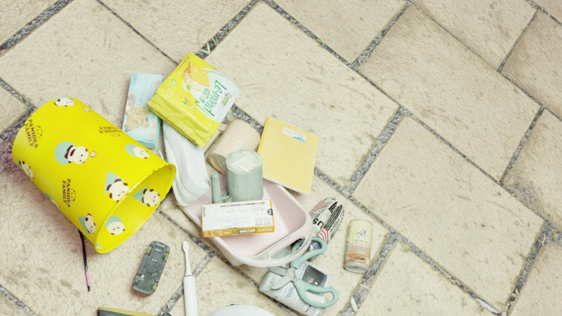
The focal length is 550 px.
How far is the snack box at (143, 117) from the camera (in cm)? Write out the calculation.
Edge pixels: (152, 73), (145, 147)
Physical span ≈ 16.9 cm
Span in pixels = √((152 - 145)² + (147 - 73)²) = 74 px
Depth = focal length · physical span / span in pixels = 550 · 16.9 / 74 = 125.6 cm
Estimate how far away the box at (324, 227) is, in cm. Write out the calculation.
Edge pixels: (335, 198), (309, 249)
Physical span ≈ 13.2 cm
Span in pixels = √((335 - 309)² + (249 - 198)²) = 57 px
Depth = focal length · physical span / span in pixels = 550 · 13.2 / 57 = 127.4 cm
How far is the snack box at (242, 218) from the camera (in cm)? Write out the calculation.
Edge pixels: (201, 221), (273, 215)
Physical span ≈ 15.4 cm
Span in pixels = √((273 - 201)² + (221 - 215)²) = 72 px
Depth = focal length · physical span / span in pixels = 550 · 15.4 / 72 = 117.6 cm
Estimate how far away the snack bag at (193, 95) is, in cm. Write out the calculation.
Edge pixels: (220, 71), (175, 130)
Physical span ≈ 16.9 cm
Span in pixels = √((220 - 175)² + (130 - 71)²) = 74 px
Depth = focal length · physical span / span in pixels = 550 · 16.9 / 74 = 125.6 cm
